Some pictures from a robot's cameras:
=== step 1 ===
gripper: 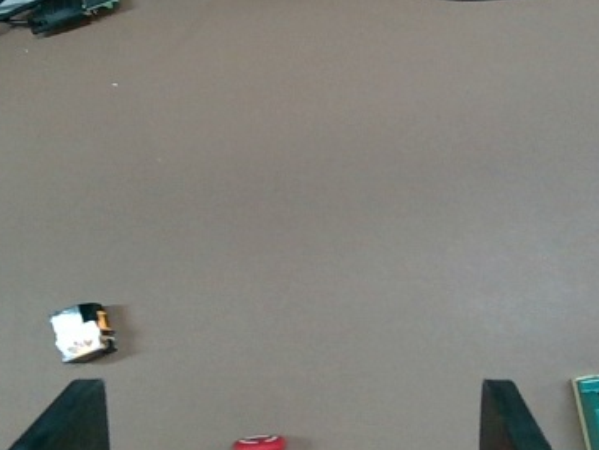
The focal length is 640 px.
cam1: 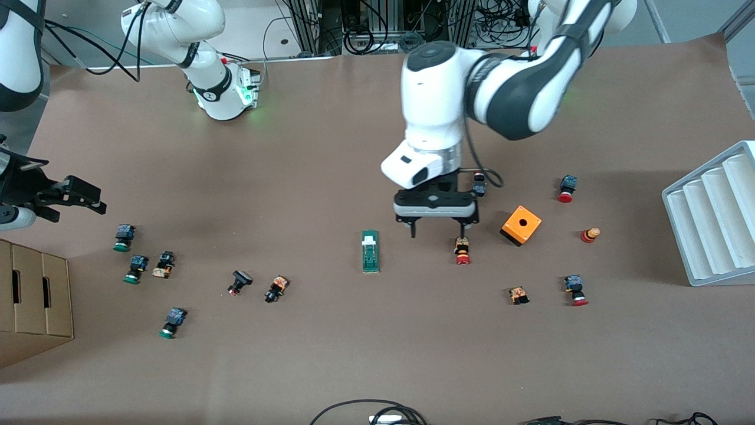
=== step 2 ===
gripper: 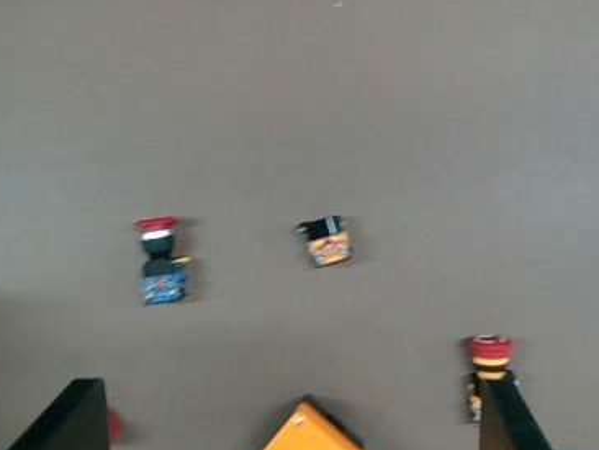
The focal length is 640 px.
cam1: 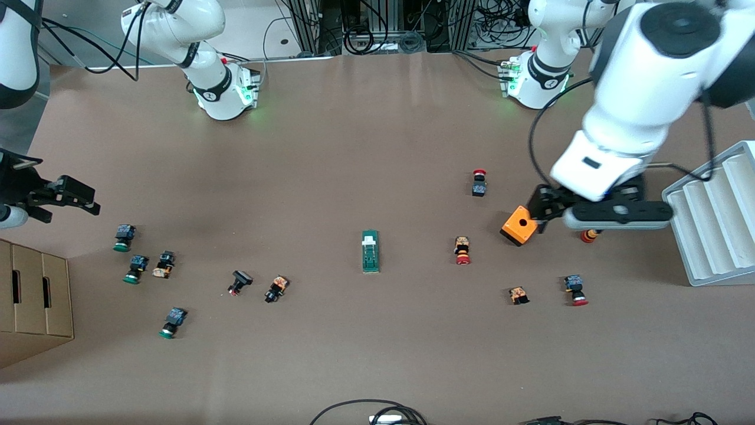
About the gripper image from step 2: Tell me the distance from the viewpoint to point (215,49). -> approx. 0.620m
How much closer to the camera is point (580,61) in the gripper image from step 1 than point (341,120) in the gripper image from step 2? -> 0.087m
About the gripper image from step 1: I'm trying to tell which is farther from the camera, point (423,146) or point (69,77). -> point (69,77)
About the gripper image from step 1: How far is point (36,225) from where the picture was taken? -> approx. 0.585m
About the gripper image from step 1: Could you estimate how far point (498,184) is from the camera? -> approx. 0.507m
